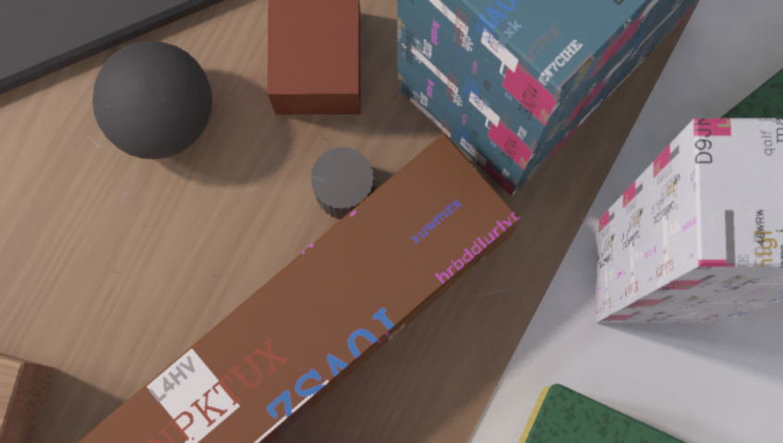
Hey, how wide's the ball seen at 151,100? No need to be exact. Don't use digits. four centimetres
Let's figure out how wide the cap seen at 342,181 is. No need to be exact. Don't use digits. two centimetres
